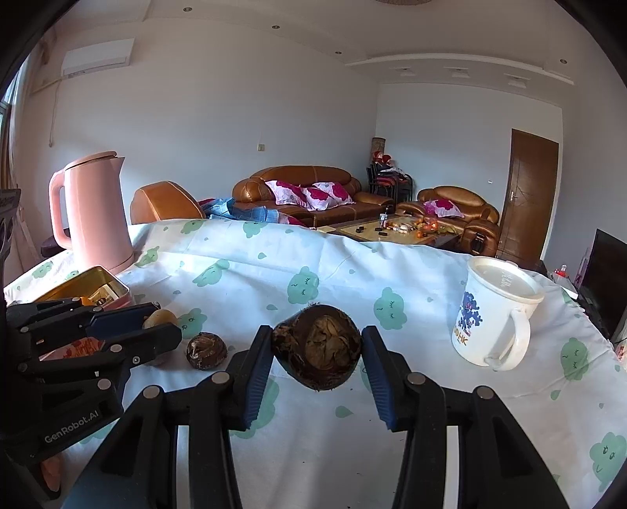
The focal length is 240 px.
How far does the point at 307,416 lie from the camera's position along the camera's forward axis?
6.31 inches

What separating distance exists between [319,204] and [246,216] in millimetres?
1238

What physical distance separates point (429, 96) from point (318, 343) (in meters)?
4.740

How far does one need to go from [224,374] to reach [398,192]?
13.228 feet

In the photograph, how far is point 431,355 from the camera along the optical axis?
22.4cm

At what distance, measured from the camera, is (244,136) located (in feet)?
8.034

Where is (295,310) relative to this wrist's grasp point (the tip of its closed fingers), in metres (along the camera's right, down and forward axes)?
(-0.026, 0.012, 0.157)

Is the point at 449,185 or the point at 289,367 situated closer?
the point at 289,367

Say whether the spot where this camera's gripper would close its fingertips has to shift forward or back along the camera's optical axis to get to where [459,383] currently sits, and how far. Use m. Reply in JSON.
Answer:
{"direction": "forward", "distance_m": 0.055}

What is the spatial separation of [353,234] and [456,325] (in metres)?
1.437

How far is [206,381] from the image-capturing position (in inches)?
2.86

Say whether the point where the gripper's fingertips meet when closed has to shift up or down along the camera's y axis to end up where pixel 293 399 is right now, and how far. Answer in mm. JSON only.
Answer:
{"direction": "down", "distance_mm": 68}

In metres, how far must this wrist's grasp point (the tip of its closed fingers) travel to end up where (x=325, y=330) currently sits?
0.022

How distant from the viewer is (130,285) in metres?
0.298

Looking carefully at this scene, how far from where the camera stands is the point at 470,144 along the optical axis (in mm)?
2941

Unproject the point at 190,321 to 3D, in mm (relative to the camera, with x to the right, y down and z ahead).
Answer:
(-148, 61, 250)

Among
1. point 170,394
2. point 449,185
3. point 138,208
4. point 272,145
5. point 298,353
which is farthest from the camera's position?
point 449,185

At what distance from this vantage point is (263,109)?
2.462m

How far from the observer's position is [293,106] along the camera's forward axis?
2.719 meters

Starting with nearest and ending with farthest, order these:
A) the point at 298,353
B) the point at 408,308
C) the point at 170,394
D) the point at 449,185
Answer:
the point at 170,394 → the point at 298,353 → the point at 408,308 → the point at 449,185

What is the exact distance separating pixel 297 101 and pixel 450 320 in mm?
3449

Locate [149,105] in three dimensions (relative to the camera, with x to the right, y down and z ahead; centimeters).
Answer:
(-166.3, -164.2, 153.0)

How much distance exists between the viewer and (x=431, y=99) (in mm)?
3085

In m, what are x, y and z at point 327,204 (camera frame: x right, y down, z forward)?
(0.127, -0.742, 2.674)

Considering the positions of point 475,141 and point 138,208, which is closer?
point 138,208

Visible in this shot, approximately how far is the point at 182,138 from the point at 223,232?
238.4 centimetres

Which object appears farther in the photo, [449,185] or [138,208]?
[449,185]
